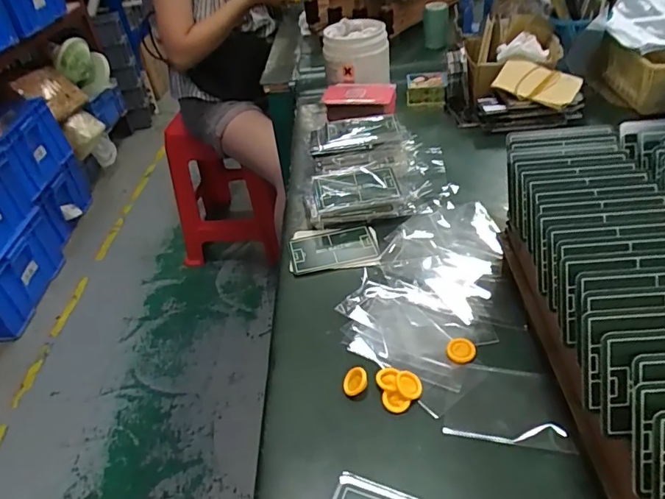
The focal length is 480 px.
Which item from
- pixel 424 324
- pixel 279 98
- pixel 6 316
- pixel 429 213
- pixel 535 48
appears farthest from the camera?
pixel 6 316

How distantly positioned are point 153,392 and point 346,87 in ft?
3.217

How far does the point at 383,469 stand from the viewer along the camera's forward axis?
0.986ft

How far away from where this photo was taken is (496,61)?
2.113 ft

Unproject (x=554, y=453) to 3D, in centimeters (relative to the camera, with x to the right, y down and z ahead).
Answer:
(13.7, 12.5, 29.6)

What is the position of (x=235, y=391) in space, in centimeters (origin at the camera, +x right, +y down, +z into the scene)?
(-25.9, 37.6, 127.5)

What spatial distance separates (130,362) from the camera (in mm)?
1369

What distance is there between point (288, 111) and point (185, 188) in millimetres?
502

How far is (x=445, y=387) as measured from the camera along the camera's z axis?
34.2cm

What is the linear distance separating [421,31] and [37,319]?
1.450 metres

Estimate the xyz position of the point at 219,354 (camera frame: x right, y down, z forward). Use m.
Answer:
(-0.320, 0.297, 1.364)

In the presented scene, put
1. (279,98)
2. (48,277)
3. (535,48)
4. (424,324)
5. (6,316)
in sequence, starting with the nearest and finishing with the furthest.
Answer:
(424,324)
(535,48)
(279,98)
(6,316)
(48,277)

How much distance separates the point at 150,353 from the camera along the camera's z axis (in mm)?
1382

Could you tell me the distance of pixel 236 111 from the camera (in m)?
1.243

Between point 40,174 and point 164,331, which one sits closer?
point 164,331

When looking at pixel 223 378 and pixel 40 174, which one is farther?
pixel 40 174

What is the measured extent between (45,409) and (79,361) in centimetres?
16.8

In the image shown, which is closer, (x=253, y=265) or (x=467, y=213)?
(x=467, y=213)

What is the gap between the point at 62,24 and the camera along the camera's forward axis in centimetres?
230.4

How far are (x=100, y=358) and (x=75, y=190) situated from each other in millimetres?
928

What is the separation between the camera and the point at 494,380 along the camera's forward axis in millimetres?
342

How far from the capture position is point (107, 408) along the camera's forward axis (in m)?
1.243

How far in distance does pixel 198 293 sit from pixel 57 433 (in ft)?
1.781
